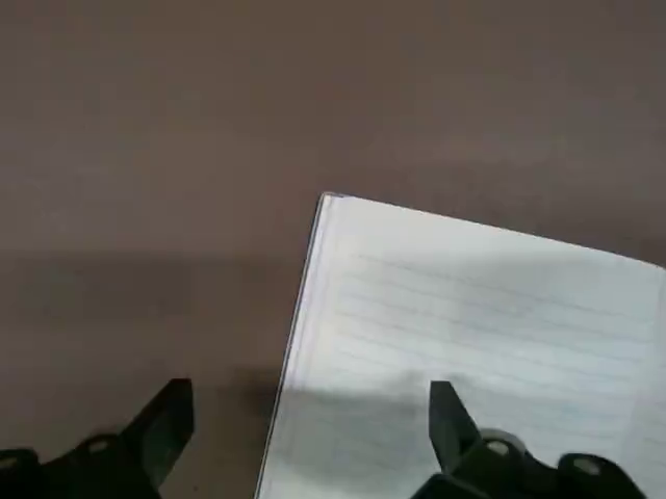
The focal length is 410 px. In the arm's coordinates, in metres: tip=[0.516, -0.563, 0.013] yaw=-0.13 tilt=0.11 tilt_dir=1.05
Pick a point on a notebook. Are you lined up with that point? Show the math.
Notebook: pixel (542, 327)
Where the gripper would land: (314, 375)
Gap right in the picture ≈ 0.092 m
Gap up in the picture ≈ 0.020 m
Picture right, in the arm's axes = (cos(yaw), sin(yaw)) = (cos(-0.13), sin(-0.13)) = (0.992, -0.130)
Picture up, in the arm's axes = (-sin(yaw), cos(yaw)) = (0.130, 0.992)
Move = gap right * picture right + gap up * picture up = 0.092 * (0.992, -0.130) + 0.020 * (0.130, 0.992) = (0.094, 0.008) m
Target = tip + move = (0.516, -0.563) + (0.094, 0.008) = (0.610, -0.555) m
Distance to move = sqrt(0.094^2 + 0.008^2) = 0.094 m
Lined up (within 0.02 m)? 0.094 >= 0.02, so no
